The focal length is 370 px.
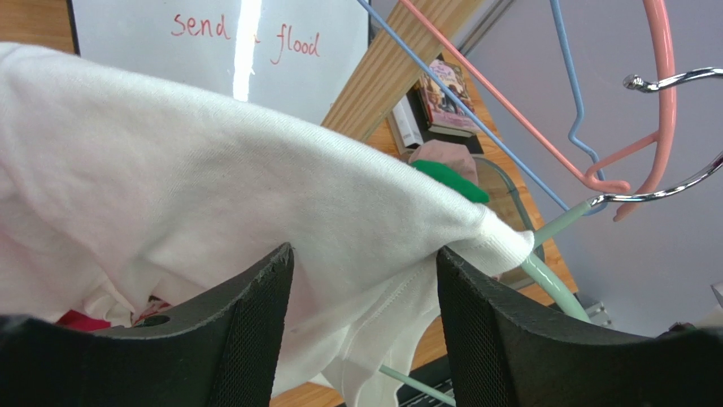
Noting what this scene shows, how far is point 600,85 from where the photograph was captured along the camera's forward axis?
748 millimetres

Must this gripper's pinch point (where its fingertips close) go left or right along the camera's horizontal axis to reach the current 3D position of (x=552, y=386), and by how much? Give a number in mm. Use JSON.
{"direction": "right", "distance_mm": 30}

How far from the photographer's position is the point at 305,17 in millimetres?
573

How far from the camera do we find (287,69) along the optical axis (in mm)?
574

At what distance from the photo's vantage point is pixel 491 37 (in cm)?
96.2

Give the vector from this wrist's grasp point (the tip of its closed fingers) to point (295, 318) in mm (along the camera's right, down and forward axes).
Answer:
(-35, 37, 36)

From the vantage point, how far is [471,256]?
14.1 cm

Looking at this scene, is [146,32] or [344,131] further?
[146,32]

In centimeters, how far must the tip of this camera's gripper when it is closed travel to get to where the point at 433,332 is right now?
49.4

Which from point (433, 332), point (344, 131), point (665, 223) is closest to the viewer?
point (344, 131)

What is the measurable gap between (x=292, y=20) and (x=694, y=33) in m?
0.674

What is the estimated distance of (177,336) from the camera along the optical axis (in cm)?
6.0

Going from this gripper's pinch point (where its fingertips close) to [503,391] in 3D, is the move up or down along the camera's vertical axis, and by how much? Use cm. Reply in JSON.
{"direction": "down", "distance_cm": 2.0}

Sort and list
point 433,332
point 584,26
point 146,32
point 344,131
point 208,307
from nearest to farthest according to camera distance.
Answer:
1. point 208,307
2. point 344,131
3. point 146,32
4. point 433,332
5. point 584,26

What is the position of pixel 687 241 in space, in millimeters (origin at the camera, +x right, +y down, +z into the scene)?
(581, 62, 655)

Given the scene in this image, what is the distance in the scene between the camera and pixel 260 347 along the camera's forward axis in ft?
0.342

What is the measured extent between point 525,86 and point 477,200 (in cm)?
50.4

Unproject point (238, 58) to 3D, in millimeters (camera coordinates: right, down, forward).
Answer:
(-187, -216, 531)

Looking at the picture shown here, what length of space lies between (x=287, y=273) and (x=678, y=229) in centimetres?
80.2

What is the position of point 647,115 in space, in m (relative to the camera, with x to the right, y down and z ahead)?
(0.531, -0.173, 0.685)

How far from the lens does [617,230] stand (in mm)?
751

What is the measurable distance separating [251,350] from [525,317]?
68mm

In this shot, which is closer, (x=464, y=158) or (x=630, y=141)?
(x=464, y=158)

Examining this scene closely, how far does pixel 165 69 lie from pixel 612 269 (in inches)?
35.32

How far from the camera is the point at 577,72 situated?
784mm

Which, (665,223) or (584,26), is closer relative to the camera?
(665,223)

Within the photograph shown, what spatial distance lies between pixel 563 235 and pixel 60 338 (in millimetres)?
955
